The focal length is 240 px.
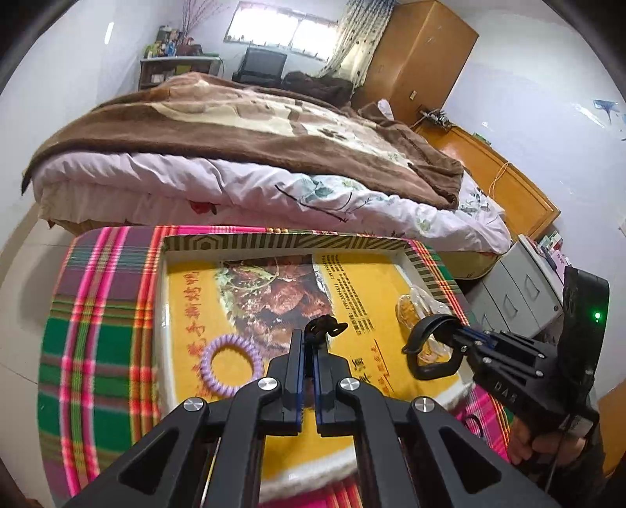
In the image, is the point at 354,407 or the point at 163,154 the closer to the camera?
the point at 354,407

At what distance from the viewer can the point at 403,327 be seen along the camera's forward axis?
0.889 ft

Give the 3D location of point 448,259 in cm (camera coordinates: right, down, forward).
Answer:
(54.0, -5.6, 83.0)

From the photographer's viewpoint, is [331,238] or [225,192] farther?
[225,192]

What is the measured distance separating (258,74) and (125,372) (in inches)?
104.61

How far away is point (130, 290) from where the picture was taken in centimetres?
18.8

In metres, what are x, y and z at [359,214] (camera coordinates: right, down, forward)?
(0.124, -0.148, 0.583)

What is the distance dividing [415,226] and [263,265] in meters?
0.557

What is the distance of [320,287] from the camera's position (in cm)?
26.8

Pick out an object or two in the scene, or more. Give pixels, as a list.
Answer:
- thin black cord (324, 326)
- coiled purple ring (231, 365)

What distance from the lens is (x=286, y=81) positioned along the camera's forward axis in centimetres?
175.4

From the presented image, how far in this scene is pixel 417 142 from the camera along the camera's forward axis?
131.2 cm

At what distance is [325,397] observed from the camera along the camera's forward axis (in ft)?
0.255

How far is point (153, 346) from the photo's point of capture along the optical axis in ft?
0.454

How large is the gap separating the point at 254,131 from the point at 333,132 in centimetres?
47.9

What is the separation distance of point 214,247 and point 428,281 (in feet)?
0.915

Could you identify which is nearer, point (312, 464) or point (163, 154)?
point (312, 464)

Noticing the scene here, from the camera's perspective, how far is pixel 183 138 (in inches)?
18.89
